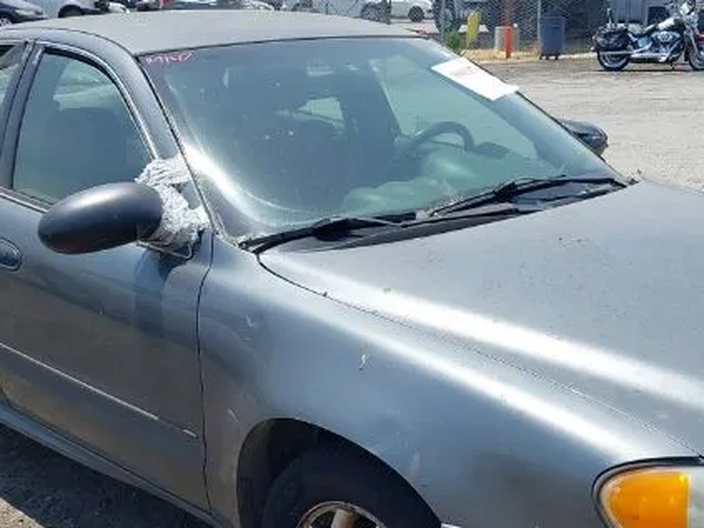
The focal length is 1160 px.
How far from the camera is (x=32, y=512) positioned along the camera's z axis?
160 inches

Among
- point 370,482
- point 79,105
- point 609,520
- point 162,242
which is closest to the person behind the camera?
point 609,520

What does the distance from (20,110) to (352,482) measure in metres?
1.95

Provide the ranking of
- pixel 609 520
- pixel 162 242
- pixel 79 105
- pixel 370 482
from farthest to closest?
pixel 79 105 → pixel 162 242 → pixel 370 482 → pixel 609 520

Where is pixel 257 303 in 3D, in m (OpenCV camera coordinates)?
(-0.23, 0.10, 2.85)

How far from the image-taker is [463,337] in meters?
2.51

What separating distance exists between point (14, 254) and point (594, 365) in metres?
2.02

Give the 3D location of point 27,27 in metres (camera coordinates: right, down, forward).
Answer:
(-1.13, -0.83, 4.24)

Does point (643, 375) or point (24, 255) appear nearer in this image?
point (643, 375)

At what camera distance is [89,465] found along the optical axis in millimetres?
3642

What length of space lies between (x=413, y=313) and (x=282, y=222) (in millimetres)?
612

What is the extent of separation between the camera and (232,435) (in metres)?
2.92

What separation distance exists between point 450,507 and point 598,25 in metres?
32.3

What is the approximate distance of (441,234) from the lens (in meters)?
3.06

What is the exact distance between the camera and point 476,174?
3504 millimetres

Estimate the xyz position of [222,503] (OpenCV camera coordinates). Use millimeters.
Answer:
(-341, 634, 3074)

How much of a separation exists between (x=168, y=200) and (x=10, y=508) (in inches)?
62.4

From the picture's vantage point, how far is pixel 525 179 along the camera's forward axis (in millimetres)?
3536

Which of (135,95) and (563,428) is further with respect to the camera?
(135,95)

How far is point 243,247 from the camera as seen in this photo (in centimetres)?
300

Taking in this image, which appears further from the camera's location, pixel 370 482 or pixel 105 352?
pixel 105 352

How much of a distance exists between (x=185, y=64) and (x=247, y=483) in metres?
1.30

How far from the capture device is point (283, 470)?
286cm
